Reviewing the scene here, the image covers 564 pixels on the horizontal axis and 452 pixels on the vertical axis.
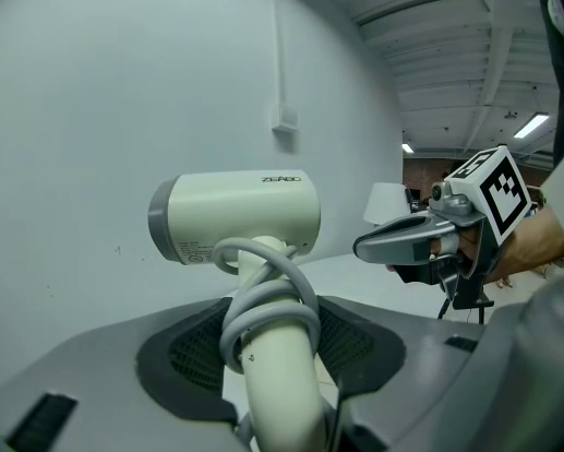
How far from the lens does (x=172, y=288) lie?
1.303 feet

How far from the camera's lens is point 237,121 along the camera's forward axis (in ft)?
1.42

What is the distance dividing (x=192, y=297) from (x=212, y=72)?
679mm

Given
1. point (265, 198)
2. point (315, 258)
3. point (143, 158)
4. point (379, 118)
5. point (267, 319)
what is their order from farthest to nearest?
point (379, 118)
point (315, 258)
point (143, 158)
point (265, 198)
point (267, 319)

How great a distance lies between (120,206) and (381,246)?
503 mm

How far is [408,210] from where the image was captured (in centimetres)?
58.4

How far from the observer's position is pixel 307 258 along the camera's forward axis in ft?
2.44

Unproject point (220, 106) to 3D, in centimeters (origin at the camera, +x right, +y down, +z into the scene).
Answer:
(-17.3, -34.6, 38.9)

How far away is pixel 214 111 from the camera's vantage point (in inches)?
15.00

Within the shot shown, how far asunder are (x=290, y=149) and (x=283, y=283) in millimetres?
593

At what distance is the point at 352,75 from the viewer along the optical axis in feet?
2.59

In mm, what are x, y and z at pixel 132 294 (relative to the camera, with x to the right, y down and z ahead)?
(-394, 188, 324)

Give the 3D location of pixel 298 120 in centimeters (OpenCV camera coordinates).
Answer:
(6.9, -41.3, 57.5)

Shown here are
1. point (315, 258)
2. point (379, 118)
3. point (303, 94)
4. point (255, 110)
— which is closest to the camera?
point (255, 110)

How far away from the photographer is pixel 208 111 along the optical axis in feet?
1.22

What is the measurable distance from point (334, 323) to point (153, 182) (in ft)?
1.48

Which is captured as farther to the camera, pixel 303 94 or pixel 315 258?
pixel 315 258

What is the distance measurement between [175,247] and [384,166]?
1.57m

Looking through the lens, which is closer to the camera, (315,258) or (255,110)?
(255,110)

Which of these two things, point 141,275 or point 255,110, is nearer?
point 141,275

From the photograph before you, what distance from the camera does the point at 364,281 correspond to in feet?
1.93

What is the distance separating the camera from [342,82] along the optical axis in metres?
0.72

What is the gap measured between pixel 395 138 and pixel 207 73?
71.18 inches
